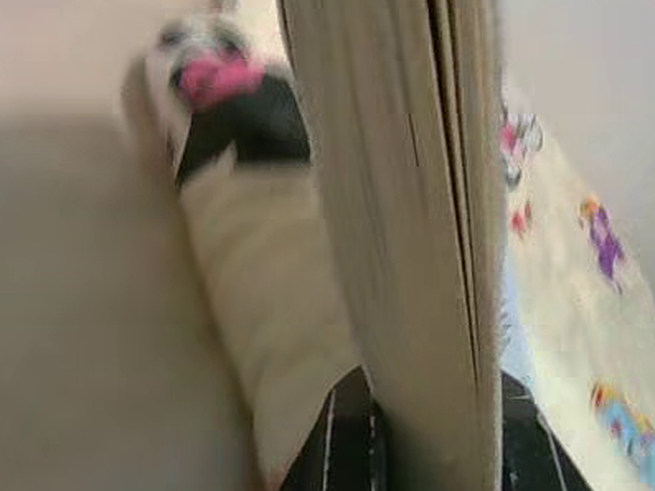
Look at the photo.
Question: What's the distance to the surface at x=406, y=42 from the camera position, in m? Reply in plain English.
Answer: Relative to the camera, the surface at x=406, y=42 sits at a depth of 0.064 metres.

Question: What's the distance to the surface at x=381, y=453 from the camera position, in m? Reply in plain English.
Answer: Relative to the camera, the surface at x=381, y=453 sits at a depth of 0.073 metres.

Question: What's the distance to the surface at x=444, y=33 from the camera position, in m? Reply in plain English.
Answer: Relative to the camera, the surface at x=444, y=33 sits at a depth of 0.062 metres.

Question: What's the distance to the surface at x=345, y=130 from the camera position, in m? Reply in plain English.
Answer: Relative to the camera, the surface at x=345, y=130 sits at a depth of 0.073 metres.

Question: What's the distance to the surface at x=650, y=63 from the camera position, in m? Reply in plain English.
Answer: Relative to the camera, the surface at x=650, y=63 sits at a depth of 0.822 metres.

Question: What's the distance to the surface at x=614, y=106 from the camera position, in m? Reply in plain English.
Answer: Relative to the camera, the surface at x=614, y=106 sits at a depth of 0.836 metres.

